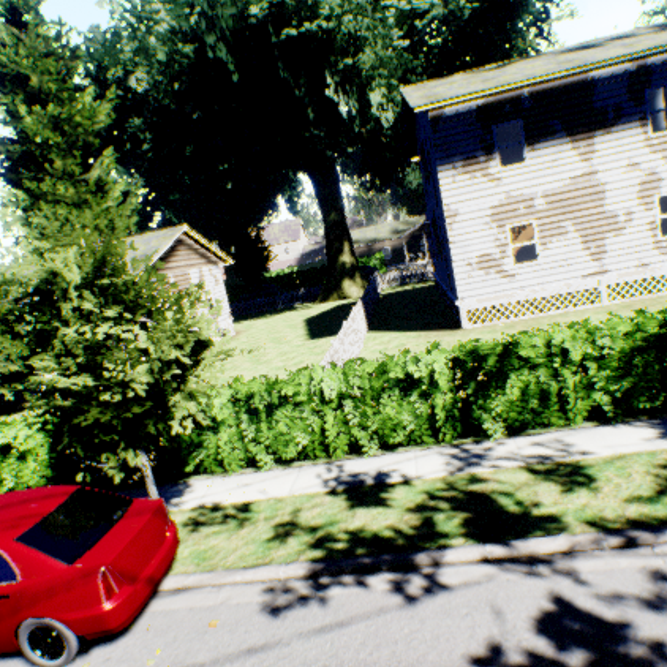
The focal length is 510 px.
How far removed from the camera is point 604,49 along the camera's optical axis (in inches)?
709

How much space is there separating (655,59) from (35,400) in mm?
20429

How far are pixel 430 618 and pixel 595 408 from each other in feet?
17.9

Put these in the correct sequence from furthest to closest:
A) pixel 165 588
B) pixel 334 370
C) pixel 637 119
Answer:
pixel 637 119 → pixel 334 370 → pixel 165 588

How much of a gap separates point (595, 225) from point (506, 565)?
50.9 feet

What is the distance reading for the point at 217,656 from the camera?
219 inches

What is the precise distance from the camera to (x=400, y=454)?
9481 mm

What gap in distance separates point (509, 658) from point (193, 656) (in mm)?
3393

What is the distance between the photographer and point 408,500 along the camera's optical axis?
25.5 feet

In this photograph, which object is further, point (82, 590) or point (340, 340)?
point (340, 340)

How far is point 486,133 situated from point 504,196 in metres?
2.31

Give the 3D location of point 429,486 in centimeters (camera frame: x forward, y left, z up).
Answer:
(809, -154, -245)

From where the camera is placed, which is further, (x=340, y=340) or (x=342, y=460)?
(x=340, y=340)

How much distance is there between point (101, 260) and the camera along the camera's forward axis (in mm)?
7267

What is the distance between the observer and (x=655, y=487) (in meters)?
6.82

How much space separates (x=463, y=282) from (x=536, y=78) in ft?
23.0

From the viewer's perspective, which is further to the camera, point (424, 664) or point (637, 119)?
point (637, 119)

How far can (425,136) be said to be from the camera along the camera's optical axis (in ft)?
68.1

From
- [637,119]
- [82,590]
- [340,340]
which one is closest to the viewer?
[82,590]

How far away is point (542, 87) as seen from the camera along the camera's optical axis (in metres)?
17.5

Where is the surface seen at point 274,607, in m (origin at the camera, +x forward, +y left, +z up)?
(6.17, 0.73, -3.37)

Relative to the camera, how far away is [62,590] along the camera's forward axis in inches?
224

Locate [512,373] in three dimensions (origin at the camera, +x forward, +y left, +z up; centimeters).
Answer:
(903, -320, -73)
